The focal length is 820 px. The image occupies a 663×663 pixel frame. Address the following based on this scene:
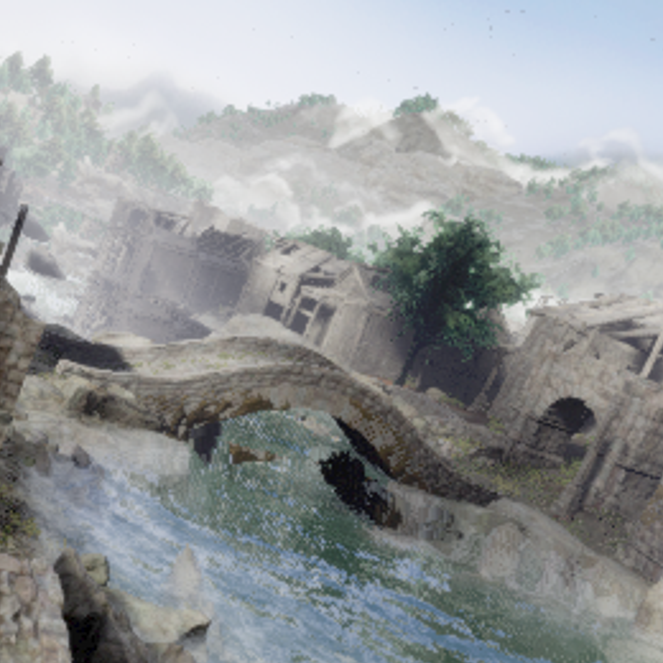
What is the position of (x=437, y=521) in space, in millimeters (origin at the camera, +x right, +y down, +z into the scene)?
(4009, 7576, 32258)

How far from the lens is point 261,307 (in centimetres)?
7782

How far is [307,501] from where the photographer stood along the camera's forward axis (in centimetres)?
3114

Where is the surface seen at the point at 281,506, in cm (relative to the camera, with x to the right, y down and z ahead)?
(-191, 647, 2938)

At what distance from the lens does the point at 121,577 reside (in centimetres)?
1650

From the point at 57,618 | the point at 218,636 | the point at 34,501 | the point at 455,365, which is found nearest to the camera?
the point at 57,618

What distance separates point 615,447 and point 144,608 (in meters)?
28.4

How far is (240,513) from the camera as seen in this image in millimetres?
26534

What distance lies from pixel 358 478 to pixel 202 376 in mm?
9976

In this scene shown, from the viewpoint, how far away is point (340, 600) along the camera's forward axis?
2321 cm

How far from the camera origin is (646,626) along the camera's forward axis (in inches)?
1083

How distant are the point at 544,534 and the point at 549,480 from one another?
7261 mm

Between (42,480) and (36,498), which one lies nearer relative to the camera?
(36,498)

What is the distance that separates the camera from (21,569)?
4666 millimetres

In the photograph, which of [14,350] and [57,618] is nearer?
[57,618]

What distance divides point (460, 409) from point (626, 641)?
31776 millimetres

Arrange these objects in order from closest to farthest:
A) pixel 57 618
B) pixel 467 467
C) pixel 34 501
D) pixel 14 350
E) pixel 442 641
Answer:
pixel 57 618 → pixel 14 350 → pixel 34 501 → pixel 442 641 → pixel 467 467

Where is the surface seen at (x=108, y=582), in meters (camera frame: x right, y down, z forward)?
(-4.51, 5.08, 15.71)

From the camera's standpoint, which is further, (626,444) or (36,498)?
(626,444)

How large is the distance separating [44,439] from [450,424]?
30.2 metres

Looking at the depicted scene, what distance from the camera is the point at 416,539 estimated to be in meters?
30.9

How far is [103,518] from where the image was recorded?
1936 cm

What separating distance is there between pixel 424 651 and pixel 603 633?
295 inches
